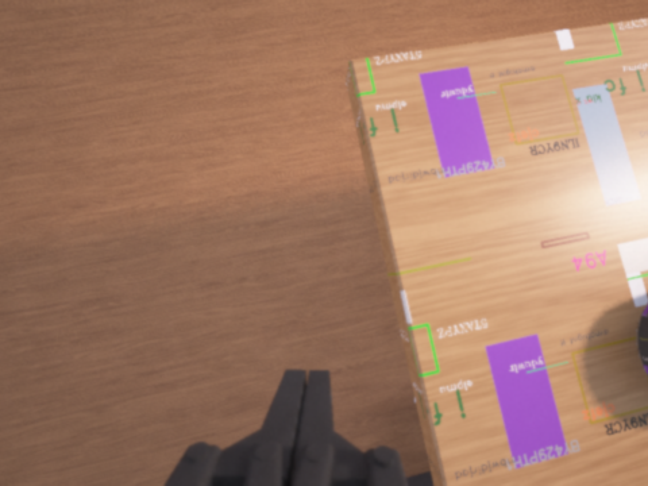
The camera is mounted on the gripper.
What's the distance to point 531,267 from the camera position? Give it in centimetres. ~23.2 cm
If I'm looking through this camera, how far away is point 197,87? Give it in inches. ~41.0 in
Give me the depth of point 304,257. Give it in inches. ~39.2 in
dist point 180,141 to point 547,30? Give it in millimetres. ~1299 mm
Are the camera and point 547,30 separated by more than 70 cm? yes
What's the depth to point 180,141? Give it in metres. ~1.020 m
